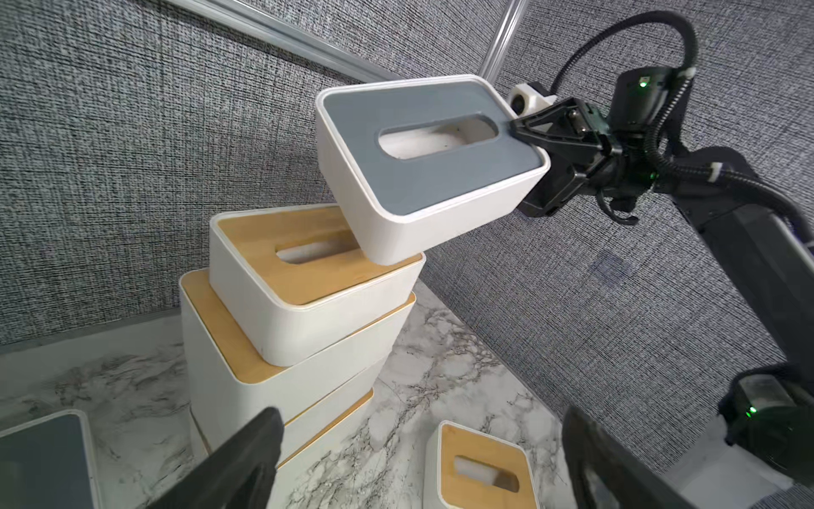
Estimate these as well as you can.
Is the bamboo-lidded tissue box at 301,289 leftwards compared to the claw?
(A) No
(B) Yes

(B) Yes

State the distance between the gripper fingertips and the top box at 425,166.
(A) 312 mm
(B) 43 mm
(C) 83 mm
(D) 161 mm

(D) 161 mm

The bamboo-lidded tissue box at 301,289 — how far ahead of the fingertips along the approach axis?
(A) 404 mm
(B) 114 mm
(C) 214 mm

(B) 114 mm

